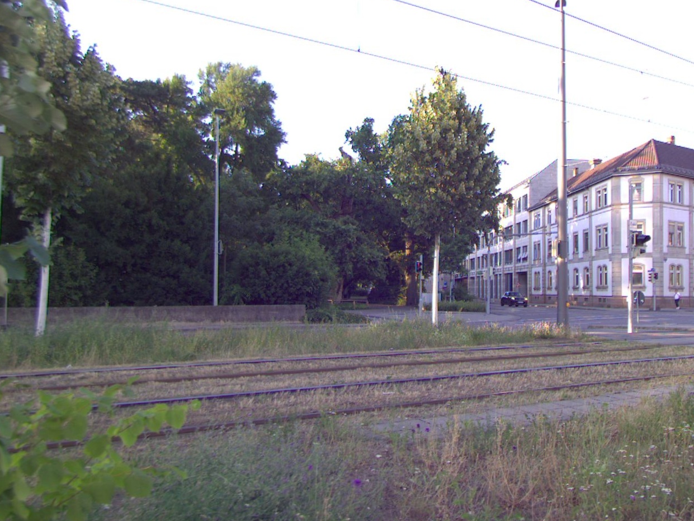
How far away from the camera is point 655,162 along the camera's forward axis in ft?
157

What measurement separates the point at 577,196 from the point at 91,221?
48.5m

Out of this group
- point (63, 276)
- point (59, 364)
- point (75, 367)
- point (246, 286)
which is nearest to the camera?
point (75, 367)

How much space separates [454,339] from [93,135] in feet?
29.5

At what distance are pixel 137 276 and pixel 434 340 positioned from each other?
52.6ft

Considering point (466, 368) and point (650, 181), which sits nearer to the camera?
point (466, 368)

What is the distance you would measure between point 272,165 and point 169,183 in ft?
86.2

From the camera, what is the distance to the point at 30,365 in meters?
9.54

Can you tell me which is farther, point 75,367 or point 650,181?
point 650,181

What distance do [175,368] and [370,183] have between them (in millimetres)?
33250

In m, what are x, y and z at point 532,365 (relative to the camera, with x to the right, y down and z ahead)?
(3.06, 1.67, 8.81)

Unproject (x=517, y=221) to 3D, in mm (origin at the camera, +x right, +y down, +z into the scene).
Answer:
(24400, -5370, 76856)

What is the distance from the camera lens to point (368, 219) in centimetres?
4995

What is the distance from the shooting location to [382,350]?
1136 centimetres

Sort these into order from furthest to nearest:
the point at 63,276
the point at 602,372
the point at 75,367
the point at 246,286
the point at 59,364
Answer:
the point at 246,286 → the point at 63,276 → the point at 59,364 → the point at 75,367 → the point at 602,372

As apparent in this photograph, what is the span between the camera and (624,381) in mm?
7257

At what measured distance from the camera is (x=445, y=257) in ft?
139

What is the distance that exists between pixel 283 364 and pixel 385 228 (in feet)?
164

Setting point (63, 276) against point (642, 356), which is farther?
point (63, 276)

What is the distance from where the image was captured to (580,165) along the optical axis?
7401 centimetres

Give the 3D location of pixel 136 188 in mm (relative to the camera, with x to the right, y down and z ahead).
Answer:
(-8676, -2847, 23942)

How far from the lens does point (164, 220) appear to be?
25014mm

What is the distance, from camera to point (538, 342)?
12.8 meters
